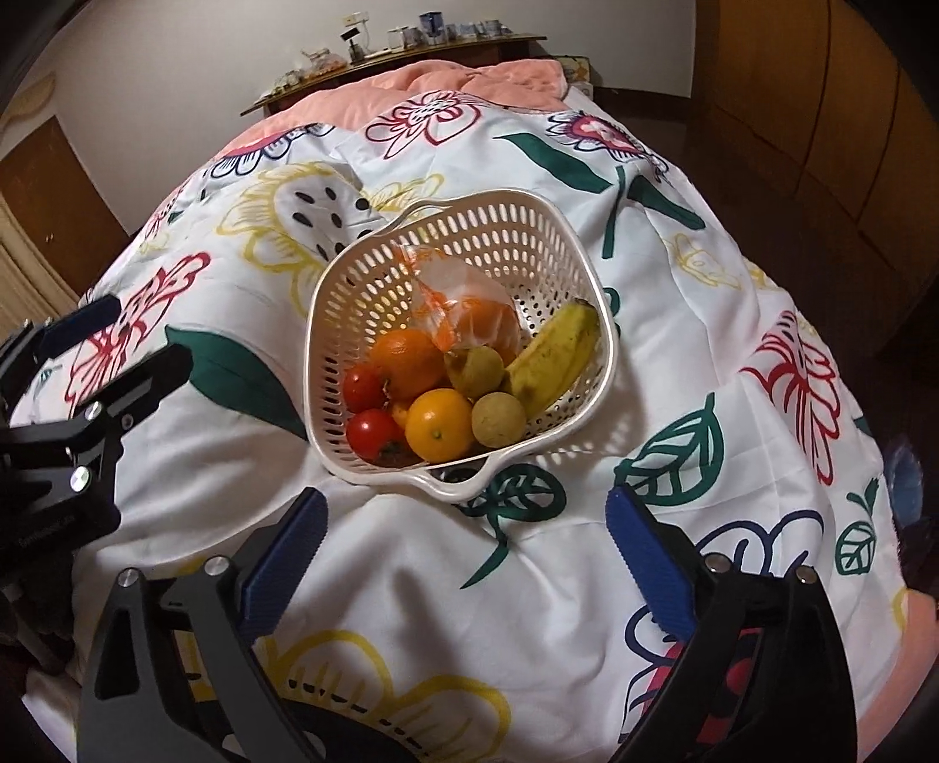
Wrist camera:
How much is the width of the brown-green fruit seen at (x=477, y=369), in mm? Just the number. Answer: 28
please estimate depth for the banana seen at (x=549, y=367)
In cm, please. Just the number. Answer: 16.6
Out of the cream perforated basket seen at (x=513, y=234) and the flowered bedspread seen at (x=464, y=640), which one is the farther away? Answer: cream perforated basket
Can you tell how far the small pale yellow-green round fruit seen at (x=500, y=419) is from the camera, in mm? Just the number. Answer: 165
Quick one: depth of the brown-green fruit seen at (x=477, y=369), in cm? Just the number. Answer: 17.6
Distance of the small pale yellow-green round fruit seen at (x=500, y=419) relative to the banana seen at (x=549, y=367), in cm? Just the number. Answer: 3.4
